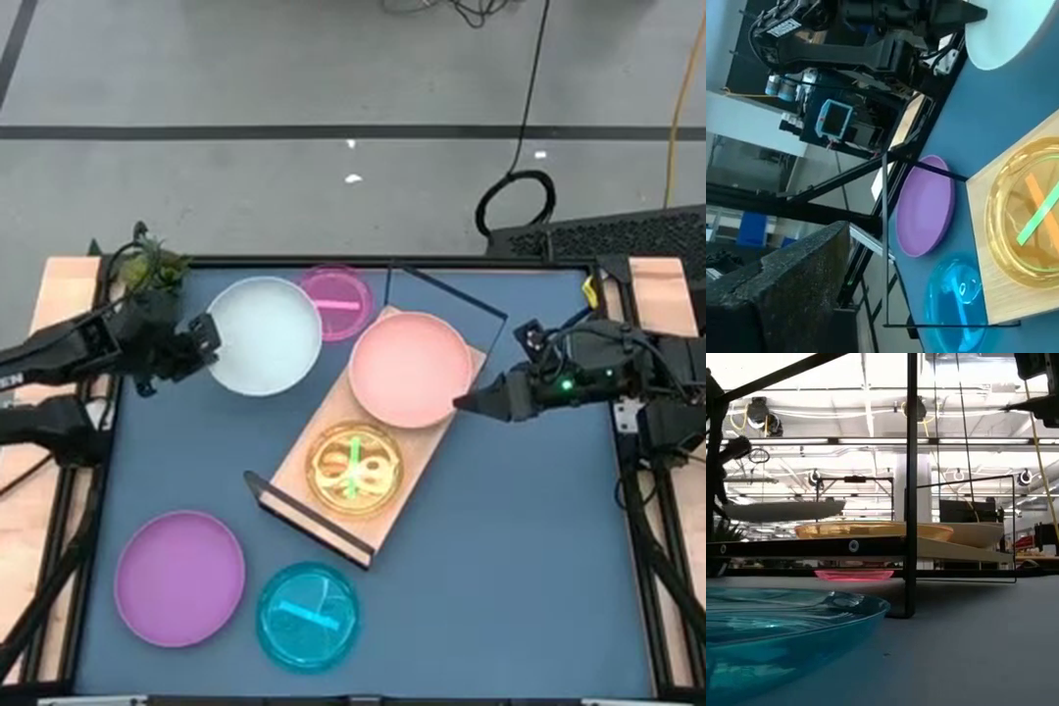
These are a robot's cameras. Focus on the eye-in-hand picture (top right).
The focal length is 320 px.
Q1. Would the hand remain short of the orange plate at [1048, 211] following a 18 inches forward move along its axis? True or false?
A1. false

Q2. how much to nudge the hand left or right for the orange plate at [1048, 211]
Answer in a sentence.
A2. Compared with the fingertips, the orange plate at [1048, 211] sits off to the side by 4.6 inches right.

